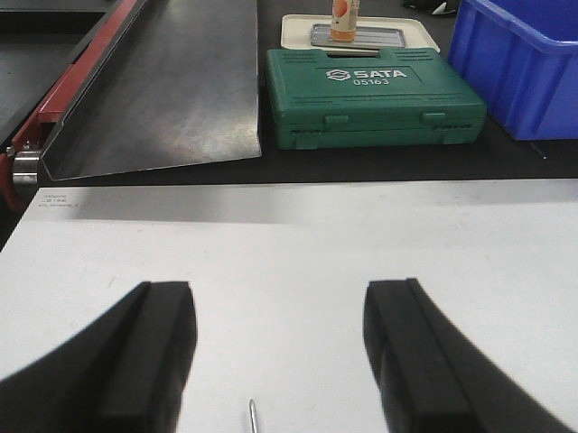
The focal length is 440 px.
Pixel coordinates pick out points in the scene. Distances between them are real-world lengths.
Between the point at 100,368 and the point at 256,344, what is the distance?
0.427 meters

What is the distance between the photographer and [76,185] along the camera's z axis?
2.306 feet

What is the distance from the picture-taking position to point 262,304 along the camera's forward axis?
53.1cm

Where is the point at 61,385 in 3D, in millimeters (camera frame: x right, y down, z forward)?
(-36, 31, 73)

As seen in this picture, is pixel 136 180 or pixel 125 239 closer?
pixel 125 239

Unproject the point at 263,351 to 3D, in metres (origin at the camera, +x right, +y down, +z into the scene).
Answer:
(-0.018, 0.166, 0.482)

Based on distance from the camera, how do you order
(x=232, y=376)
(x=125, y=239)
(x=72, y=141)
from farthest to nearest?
(x=72, y=141) > (x=125, y=239) > (x=232, y=376)

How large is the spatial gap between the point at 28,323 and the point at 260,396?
27.5cm

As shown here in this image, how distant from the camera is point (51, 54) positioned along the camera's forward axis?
1.274m

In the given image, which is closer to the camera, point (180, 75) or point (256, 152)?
point (256, 152)

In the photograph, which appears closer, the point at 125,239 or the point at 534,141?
the point at 125,239

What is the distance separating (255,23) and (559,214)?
690 millimetres

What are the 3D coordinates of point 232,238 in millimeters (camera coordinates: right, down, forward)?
(-65, 57, 619)

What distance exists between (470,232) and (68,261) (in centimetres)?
54.8

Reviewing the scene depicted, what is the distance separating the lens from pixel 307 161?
0.729 meters

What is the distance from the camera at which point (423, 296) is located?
0.349 feet

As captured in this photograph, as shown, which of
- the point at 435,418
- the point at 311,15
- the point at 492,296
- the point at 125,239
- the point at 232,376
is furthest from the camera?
the point at 311,15

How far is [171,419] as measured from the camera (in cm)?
9.6

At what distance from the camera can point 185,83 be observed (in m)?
0.853

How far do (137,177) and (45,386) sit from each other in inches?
26.43

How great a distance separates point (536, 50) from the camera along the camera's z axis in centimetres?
67.4

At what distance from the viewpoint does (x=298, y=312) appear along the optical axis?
1.717 feet

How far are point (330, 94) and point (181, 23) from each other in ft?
2.005
